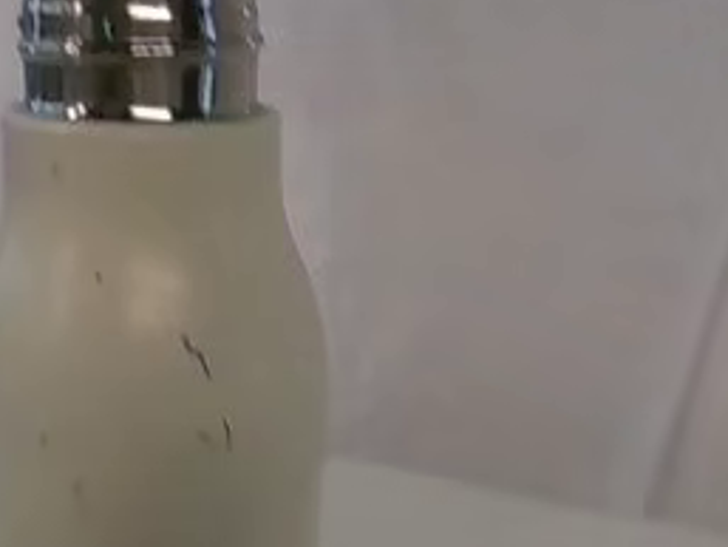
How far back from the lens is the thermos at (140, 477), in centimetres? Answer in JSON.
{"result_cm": 17.9}
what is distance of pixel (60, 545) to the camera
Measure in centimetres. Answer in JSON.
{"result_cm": 18.3}
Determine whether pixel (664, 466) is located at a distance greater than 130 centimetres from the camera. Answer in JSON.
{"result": false}
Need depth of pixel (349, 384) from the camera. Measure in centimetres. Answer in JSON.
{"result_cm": 60.3}
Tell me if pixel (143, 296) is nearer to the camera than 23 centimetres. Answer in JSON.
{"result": true}
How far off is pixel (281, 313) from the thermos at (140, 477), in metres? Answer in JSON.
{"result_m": 0.036}
